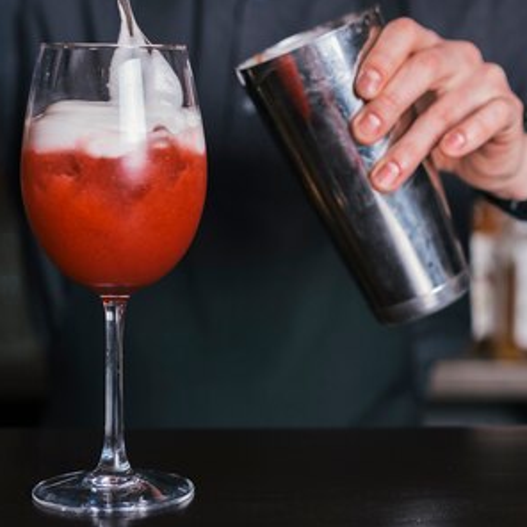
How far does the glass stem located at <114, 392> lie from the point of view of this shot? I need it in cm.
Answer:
107.6 centimetres
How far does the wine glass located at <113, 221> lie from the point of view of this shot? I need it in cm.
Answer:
108.5 centimetres
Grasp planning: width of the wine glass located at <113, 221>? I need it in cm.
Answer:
7.6 centimetres
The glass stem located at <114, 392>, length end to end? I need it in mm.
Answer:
83 millimetres
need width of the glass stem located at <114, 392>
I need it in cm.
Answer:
0.8 centimetres
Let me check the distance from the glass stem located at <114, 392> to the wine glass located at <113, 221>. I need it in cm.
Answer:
7.8 centimetres
